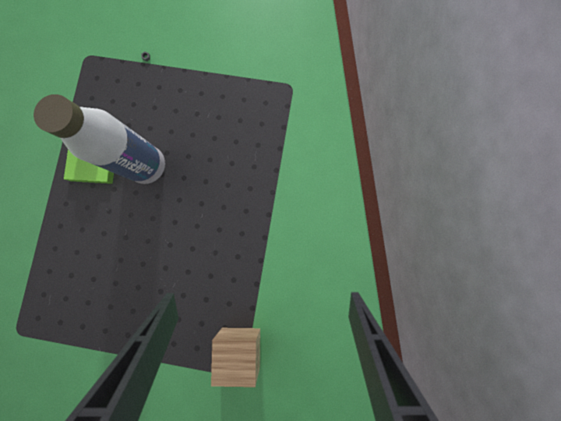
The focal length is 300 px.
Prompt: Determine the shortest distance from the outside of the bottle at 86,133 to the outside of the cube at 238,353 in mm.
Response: 195

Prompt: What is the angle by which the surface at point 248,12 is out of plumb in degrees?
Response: 90

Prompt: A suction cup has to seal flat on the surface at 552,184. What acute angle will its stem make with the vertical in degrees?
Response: 90

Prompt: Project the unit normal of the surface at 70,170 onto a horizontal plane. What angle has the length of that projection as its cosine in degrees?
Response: 90

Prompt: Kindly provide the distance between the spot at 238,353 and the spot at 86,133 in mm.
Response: 244

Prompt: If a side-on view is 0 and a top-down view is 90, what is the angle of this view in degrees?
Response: 83

